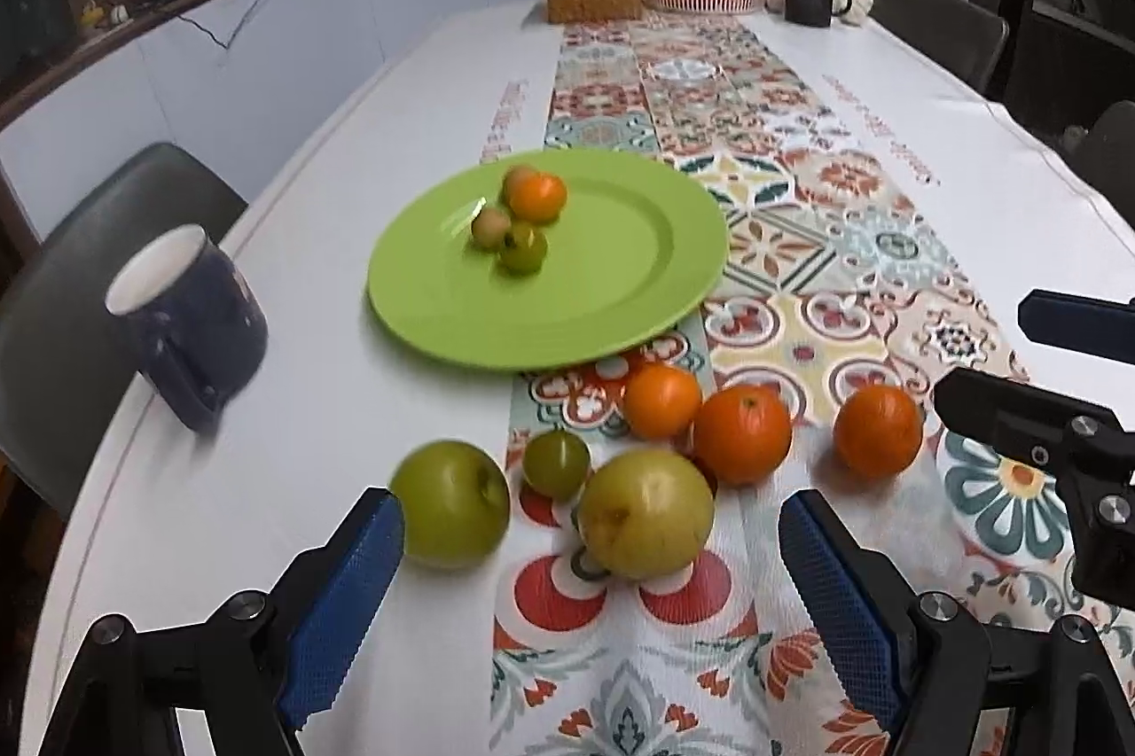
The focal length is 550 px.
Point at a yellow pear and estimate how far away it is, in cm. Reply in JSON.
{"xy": [647, 514], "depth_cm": 16.9}
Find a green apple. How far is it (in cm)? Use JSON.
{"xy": [452, 501], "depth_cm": 18.1}
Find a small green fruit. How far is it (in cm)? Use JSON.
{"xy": [557, 465], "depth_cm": 21.1}
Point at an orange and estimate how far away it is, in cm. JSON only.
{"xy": [537, 195], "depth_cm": 33.8}
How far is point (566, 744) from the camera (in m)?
0.154
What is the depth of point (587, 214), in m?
0.360
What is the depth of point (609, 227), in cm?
34.7
